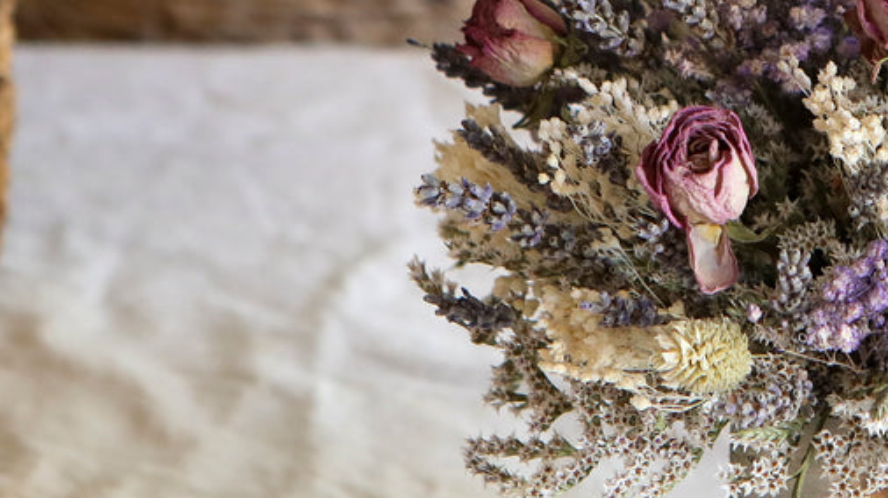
Q: How much length does the pink rose bloom near x=702, y=184 have, in meters? No need to be exact.
A: 0.04
Q: Can you estimate how wide the pink rose bloom near x=702, y=184 actually is, in meters? No need to be exact.
A: 0.03
